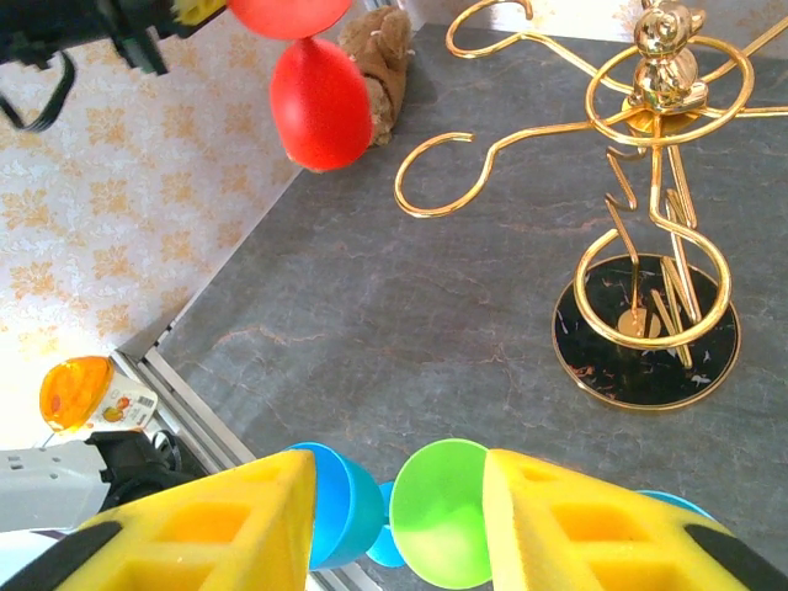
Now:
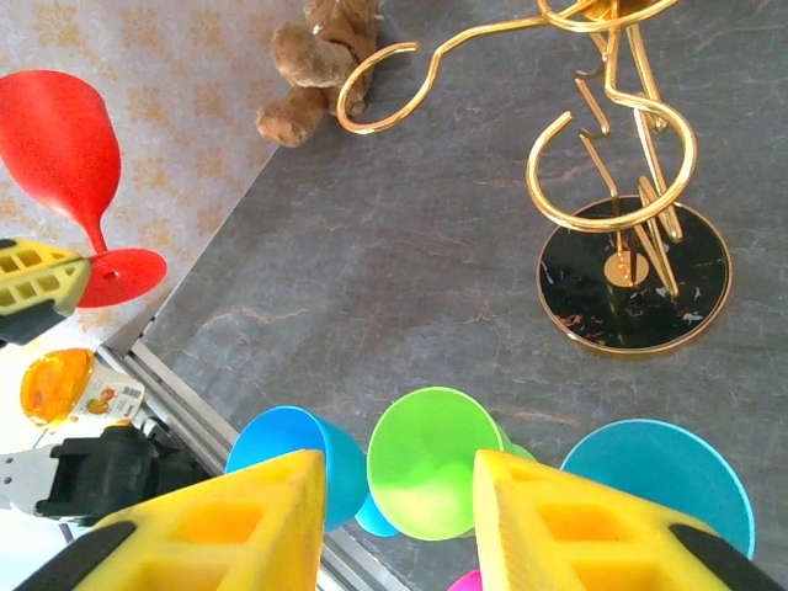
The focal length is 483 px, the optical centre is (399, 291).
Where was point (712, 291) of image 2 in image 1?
[721, 355]
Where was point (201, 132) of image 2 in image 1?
[229, 149]
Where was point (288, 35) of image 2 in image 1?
hidden
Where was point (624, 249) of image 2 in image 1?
[639, 306]
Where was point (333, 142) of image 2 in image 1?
[357, 169]
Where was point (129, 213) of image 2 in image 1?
[154, 224]
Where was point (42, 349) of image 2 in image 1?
[60, 352]
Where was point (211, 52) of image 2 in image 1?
[245, 74]
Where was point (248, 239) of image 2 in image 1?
[268, 258]
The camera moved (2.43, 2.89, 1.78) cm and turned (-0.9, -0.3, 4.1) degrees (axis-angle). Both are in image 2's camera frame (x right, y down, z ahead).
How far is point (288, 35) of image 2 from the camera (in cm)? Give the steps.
Match in image 1: hidden, so can't triangulate
Depth: about 54.3 cm
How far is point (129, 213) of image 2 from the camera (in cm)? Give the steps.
Match in image 1: (154, 224)
Lens distortion: small
With the camera's turn undone = (154, 224) rotated by (0.9, 0.3, -4.1) degrees = (152, 234)
Shift in x = 152 - 129 = 23 px
Pixels from centre = 152 - 399 = -247 px
Depth = (focal length * move right - pixels from centre * move ahead) / shift = (483 * 2.43 - (-247) * 1.78) / 23 = (1173.69 - (-439.66)) / 23 = 1613.35 / 23 = 70.1 cm
